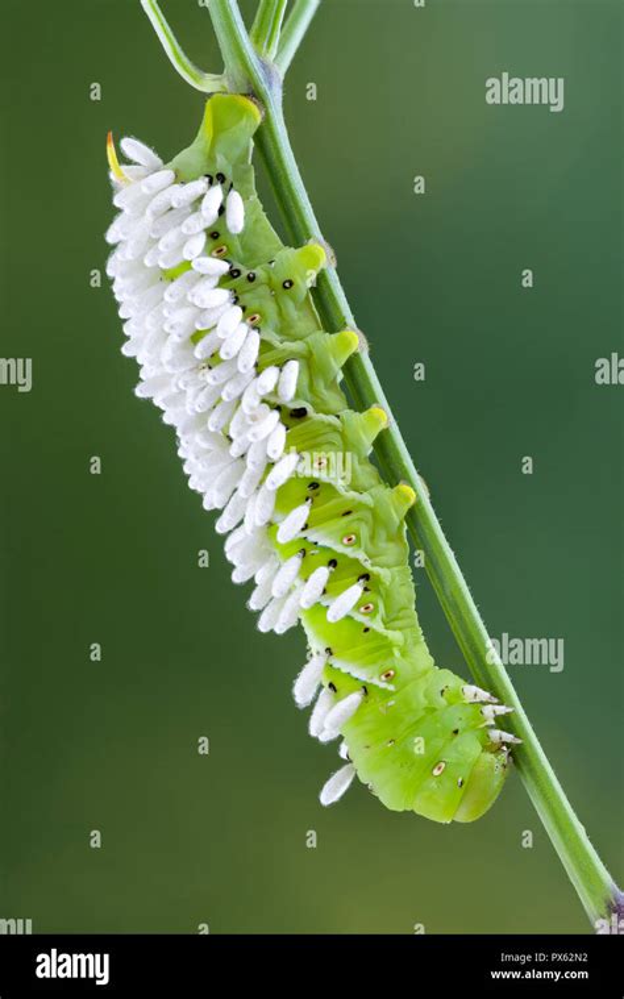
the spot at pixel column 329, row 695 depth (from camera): 0.15 metres.
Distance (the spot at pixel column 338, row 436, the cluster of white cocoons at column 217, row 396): 0.01 metres.
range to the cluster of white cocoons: 0.15 metres.
